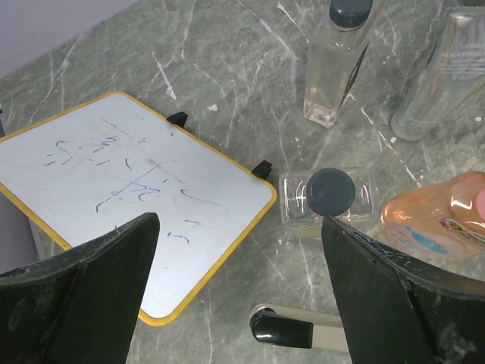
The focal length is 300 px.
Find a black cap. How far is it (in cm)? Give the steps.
Location: (330, 189)
Endpoints: (305, 192), (355, 192)
Size in pixels = 355 - 305 = 50 px
True size ≈ 3.5 cm
Depth = focal length * true size / size in pixels = 300 * 3.5 / 50 = 21.0 cm
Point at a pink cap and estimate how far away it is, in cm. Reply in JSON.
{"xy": [480, 199], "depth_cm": 19.9}
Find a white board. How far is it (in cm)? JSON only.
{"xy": [107, 163], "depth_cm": 35.3}
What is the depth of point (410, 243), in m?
0.315
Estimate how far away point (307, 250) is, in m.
0.379
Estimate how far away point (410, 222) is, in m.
0.276
